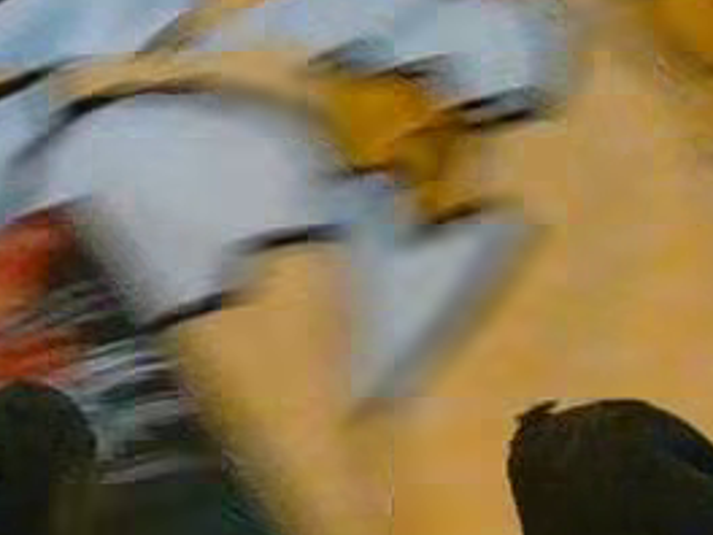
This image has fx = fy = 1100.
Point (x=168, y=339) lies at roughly 28 centimeters from the camera.
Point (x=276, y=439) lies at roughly 26 centimeters from the camera.
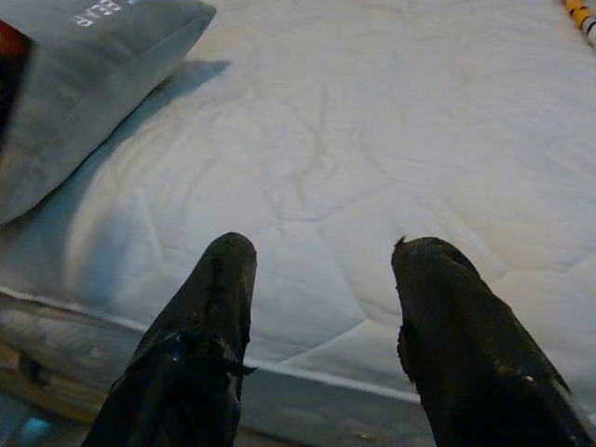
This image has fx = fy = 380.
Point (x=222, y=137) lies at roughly 43 centimeters from the camera.
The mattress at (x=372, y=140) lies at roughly 41 centimeters from the camera.
